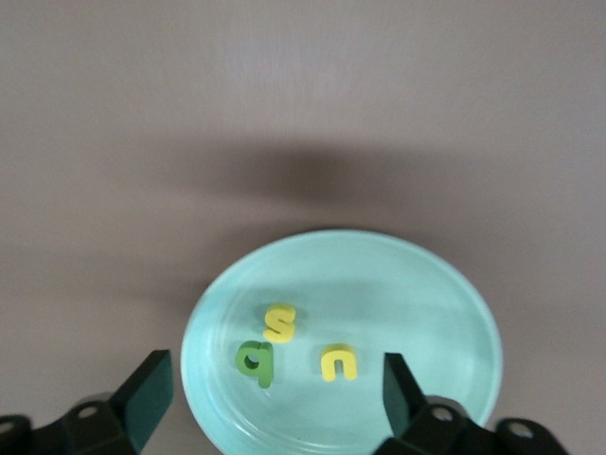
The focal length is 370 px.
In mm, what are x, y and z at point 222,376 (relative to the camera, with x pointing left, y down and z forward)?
(55, 98, 243)

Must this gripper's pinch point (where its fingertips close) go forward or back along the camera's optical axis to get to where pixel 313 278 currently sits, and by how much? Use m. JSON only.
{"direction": "forward", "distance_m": 0.060}

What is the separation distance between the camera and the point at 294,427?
262 millimetres

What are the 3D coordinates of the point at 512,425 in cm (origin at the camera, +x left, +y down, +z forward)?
(-5.6, 5.3, 9.8)

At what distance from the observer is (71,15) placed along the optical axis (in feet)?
0.626

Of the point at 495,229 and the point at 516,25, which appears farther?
the point at 495,229

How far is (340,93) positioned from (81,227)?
17.6cm

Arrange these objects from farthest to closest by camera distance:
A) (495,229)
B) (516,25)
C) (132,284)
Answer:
(132,284) → (495,229) → (516,25)

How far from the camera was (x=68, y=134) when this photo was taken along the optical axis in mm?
210

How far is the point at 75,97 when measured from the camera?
0.203 m

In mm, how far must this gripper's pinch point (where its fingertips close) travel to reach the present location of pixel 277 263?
66

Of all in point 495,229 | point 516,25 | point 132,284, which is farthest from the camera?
point 132,284

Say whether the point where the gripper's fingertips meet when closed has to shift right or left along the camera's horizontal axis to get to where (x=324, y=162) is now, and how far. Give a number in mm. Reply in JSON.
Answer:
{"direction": "right", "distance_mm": 22}

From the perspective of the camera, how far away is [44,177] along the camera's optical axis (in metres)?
0.218

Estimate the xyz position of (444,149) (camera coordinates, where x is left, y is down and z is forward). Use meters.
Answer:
(-0.077, -0.044, 0.203)

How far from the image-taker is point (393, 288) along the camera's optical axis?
222 millimetres

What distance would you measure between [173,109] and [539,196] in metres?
0.213

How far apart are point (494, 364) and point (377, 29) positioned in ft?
0.659

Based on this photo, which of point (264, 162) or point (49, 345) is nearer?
point (264, 162)

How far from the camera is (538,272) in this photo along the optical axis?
22.2 centimetres

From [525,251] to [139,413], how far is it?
0.709 feet

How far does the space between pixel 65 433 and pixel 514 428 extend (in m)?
0.119

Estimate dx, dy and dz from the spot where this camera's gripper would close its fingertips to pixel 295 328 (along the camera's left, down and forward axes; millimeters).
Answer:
(-5, 4, 73)

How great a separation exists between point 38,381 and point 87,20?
0.247 metres

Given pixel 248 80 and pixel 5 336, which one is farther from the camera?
pixel 5 336

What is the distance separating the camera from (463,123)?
0.198 meters

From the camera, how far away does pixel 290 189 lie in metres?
0.214
